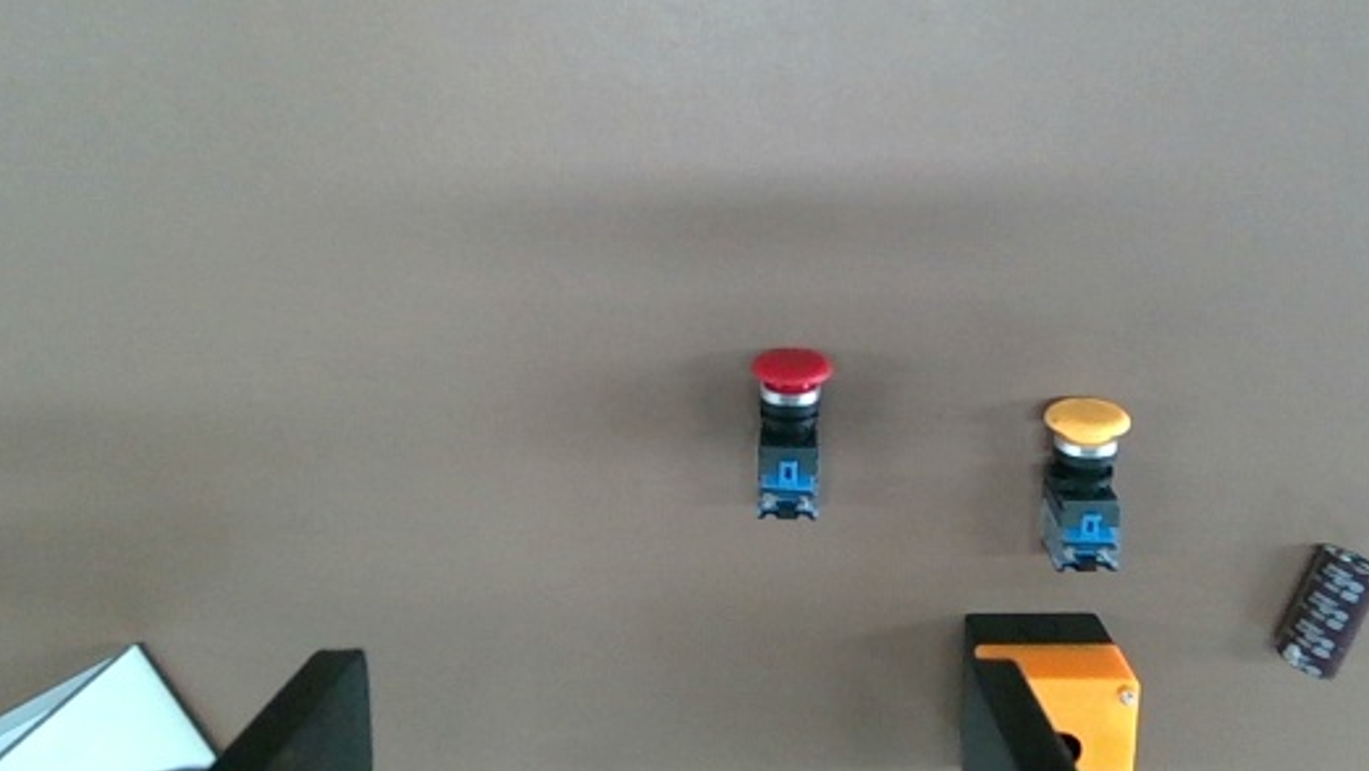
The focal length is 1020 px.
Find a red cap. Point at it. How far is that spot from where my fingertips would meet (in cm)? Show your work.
Where the fingertips would meet: at (676, 683), depth ≈ 16.4 cm
Red cap: at (793, 373), depth ≈ 47.7 cm
Forward = object depth - fingertip depth = 47.7 - 16.4 = 31.3 cm
Right of the fingertips ≈ 3.4 cm
Down from the fingertips ≈ -3.2 cm
Straight-line distance = sqrt(forward^2 + right^2 + down^2) = sqrt(31.3^2 + 3.4^2 + (-3.2)^2) = 31.6 cm
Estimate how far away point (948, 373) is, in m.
0.506
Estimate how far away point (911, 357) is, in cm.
50.5
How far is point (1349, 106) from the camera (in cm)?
46.8
